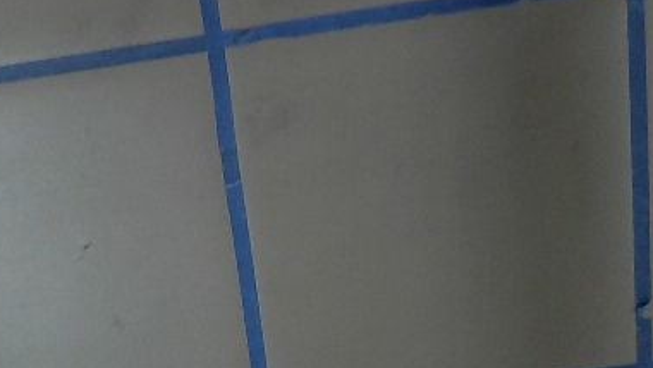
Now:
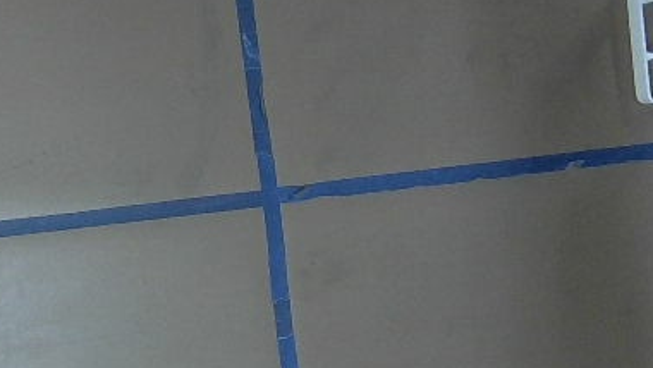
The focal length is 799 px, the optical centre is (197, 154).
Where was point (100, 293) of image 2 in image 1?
[43, 146]
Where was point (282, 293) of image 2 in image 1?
[229, 139]
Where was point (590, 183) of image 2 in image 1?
[543, 15]
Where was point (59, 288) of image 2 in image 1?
[0, 143]
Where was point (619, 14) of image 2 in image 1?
out of view
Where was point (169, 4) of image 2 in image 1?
out of view
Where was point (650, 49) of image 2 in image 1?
out of view
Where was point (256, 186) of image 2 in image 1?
[200, 30]
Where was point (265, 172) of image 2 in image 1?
[208, 15]
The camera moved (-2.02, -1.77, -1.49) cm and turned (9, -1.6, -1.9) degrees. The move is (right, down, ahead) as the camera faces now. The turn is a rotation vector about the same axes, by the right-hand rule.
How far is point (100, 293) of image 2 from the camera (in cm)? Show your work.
In image 1: (43, 146)
Lens distortion: small
With the camera's turn undone = (43, 146) rotated by (-9, 1.6, 1.9) degrees = (63, 267)
Disparity in x = 63 - 100 = -37 px
Pixels from centre = 63 - 197 = -134 px
Depth = (focal length * move right - pixels from centre * move ahead) / disparity = (799 * (-2.02) - (-134) * (-1.49)) / (-37) = (-1613.98 - 199.66) / (-37) = -1813.64 / (-37) = 49.0 cm
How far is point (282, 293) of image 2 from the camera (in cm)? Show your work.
In image 1: (229, 139)
Lens distortion: small
With the camera's turn undone = (229, 139) rotated by (-9, 1.6, 1.9) degrees = (250, 267)
Disparity in x = 250 - 282 = -32 px
Pixels from centre = 250 - 197 = 53 px
Depth = (focal length * move right - pixels from centre * move ahead) / disparity = (799 * (-2.02) - 53 * (-1.49)) / (-32) = (-1613.98 - (-78.97)) / (-32) = -1535.01 / (-32) = 48.0 cm
